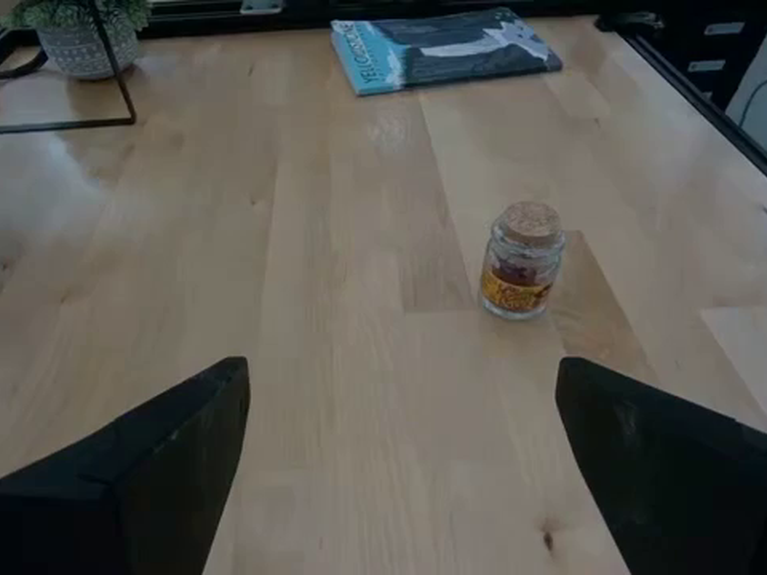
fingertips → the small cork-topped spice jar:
17.9 centimeters
